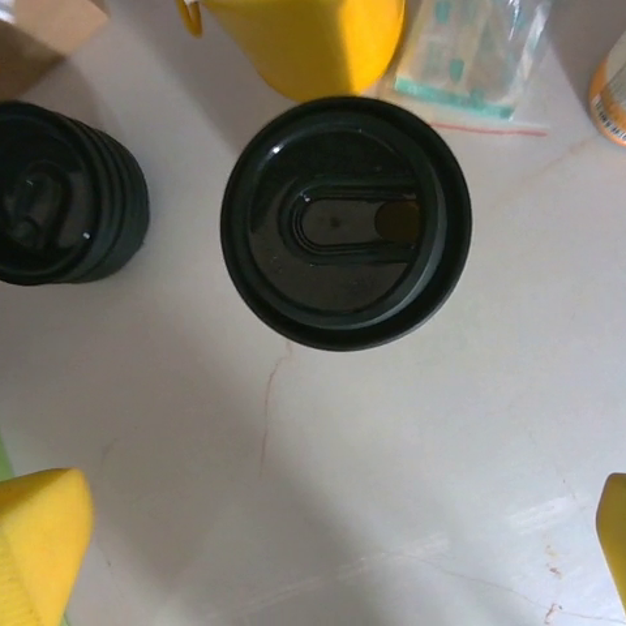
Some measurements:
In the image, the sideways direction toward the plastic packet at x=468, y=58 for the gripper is right.
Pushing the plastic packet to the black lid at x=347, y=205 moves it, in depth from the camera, closer
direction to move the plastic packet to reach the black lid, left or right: left
